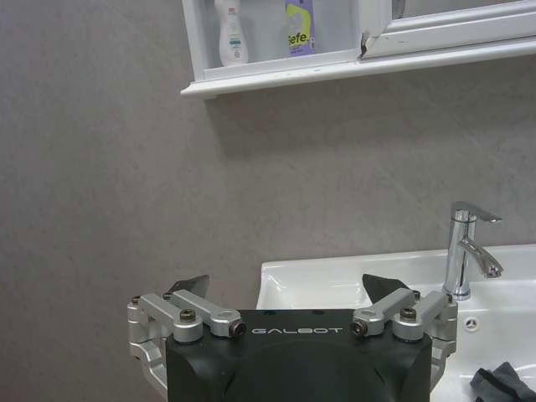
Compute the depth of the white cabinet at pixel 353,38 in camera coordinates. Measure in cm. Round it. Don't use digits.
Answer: Fifty-nine centimetres
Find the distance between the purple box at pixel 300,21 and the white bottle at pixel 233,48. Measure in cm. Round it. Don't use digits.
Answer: Twelve centimetres
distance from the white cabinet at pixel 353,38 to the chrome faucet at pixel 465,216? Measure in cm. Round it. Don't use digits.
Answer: Thirty-eight centimetres
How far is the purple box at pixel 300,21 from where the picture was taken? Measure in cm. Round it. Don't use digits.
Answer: Fifty-three centimetres
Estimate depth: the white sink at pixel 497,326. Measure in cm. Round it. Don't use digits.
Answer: Sixty centimetres
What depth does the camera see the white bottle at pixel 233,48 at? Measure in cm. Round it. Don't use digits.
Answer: Fifty-six centimetres
